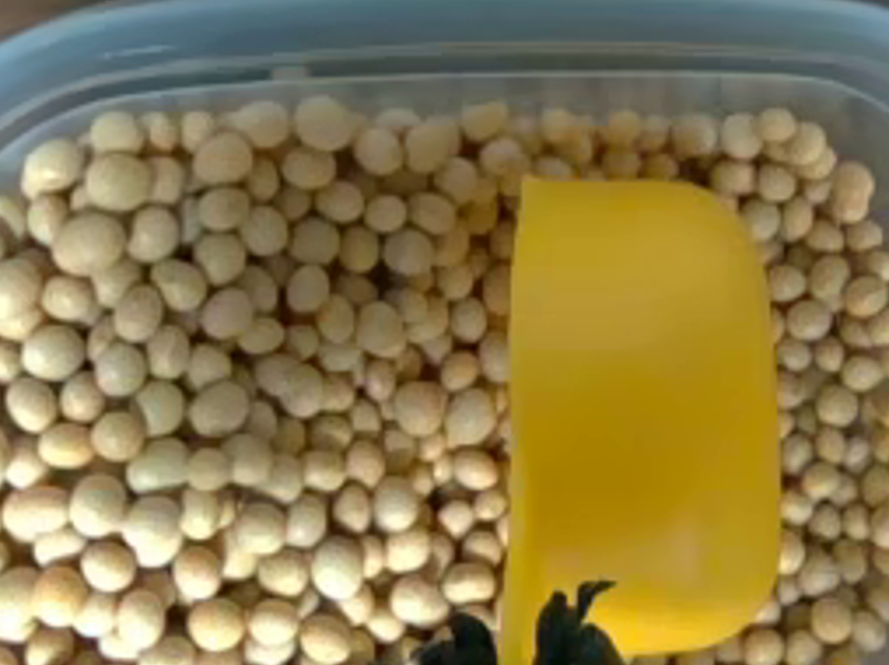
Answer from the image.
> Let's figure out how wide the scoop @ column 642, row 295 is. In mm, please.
About 32mm.
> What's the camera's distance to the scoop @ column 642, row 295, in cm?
About 13.6cm.
